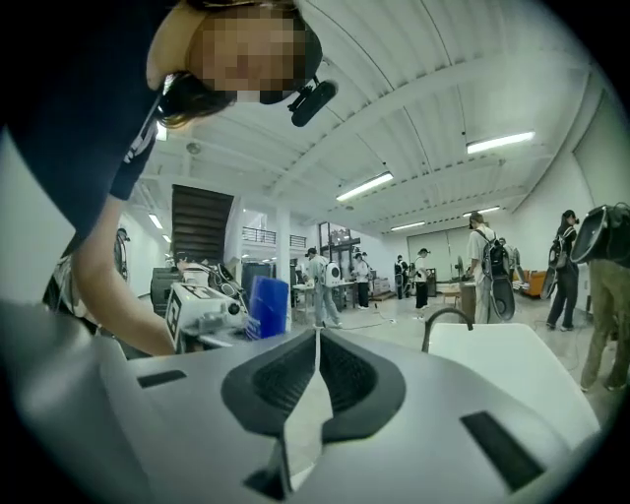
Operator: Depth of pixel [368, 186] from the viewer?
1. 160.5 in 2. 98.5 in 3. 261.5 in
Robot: 2. 98.5 in
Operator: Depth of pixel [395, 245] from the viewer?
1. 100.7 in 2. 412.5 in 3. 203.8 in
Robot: 3. 203.8 in
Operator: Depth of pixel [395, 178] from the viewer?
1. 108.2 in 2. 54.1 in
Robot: 1. 108.2 in
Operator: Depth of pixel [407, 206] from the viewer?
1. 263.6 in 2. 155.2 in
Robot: 2. 155.2 in
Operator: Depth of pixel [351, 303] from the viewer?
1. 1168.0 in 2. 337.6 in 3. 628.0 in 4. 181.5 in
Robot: 4. 181.5 in
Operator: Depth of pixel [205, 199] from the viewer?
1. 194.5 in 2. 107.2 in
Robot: 2. 107.2 in
